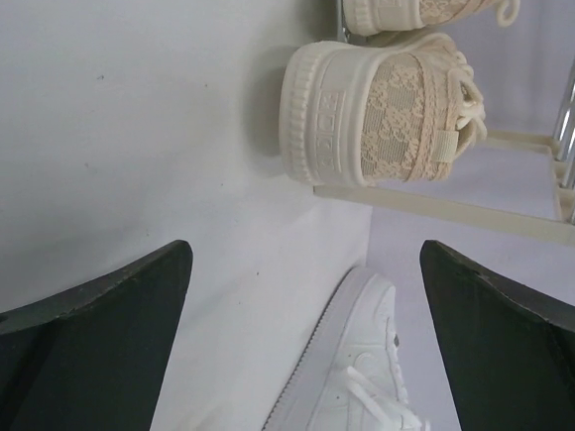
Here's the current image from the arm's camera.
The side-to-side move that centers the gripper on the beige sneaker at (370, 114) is 3.1 centimeters right.
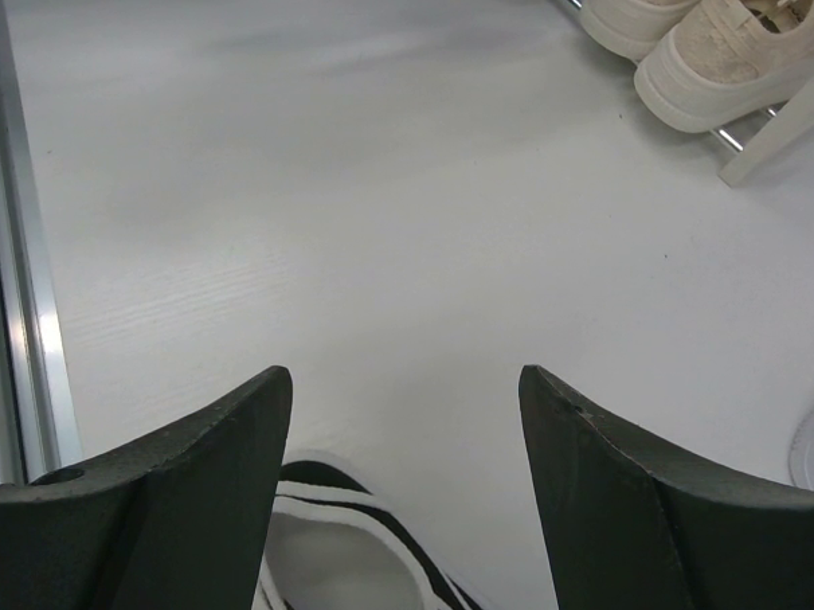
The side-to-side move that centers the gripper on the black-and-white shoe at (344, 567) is 3.7 centimeters left.
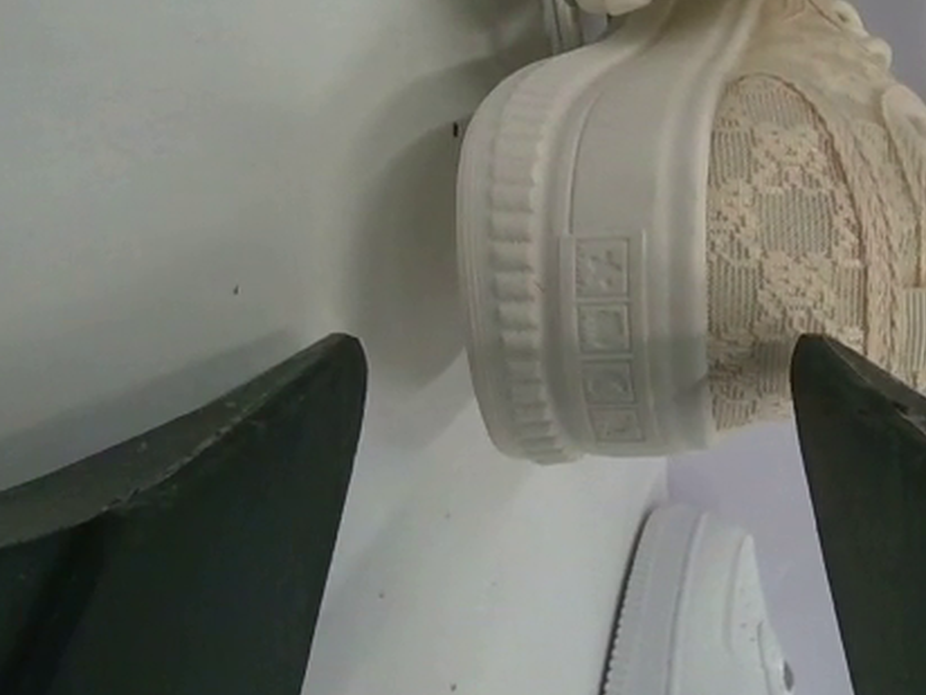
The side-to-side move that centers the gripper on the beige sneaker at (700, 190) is 2.1 centimeters right.
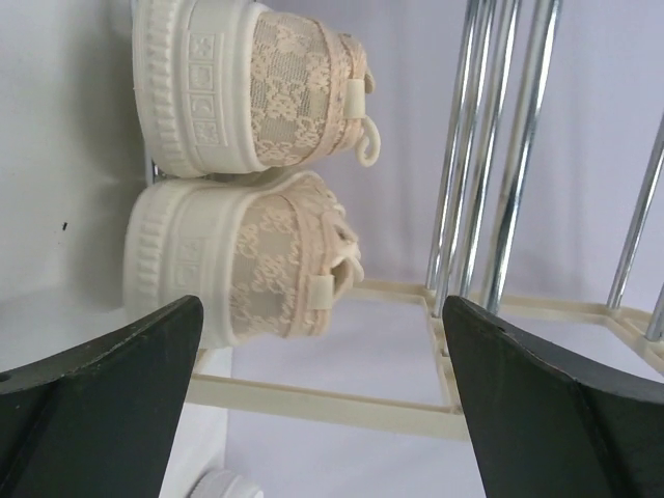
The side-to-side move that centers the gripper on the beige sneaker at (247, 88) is 2.8 centimeters left.
